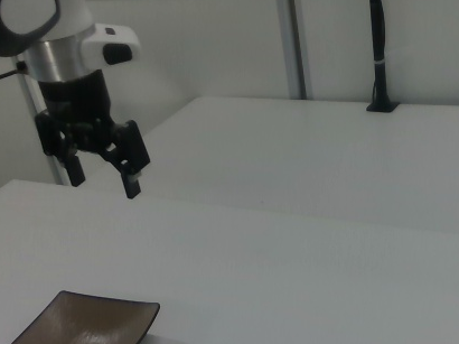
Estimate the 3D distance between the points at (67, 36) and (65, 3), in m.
0.03
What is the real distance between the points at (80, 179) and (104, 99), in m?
0.15
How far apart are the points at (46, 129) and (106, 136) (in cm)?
9.7
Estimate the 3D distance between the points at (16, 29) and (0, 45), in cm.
2.1
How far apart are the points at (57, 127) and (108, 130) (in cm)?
8.0
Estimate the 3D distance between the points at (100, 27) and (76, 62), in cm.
6.2
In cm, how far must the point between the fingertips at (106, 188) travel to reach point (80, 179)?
4.4
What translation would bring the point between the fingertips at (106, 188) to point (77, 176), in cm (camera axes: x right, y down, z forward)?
-4.1, -1.7, 0.9
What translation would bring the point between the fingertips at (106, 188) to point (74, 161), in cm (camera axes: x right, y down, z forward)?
-4.3, -3.5, -0.2
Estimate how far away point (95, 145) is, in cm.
83.5
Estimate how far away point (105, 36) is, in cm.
77.3
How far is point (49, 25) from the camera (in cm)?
70.3
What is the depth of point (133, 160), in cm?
82.9
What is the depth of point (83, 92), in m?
0.79
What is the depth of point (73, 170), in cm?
90.3
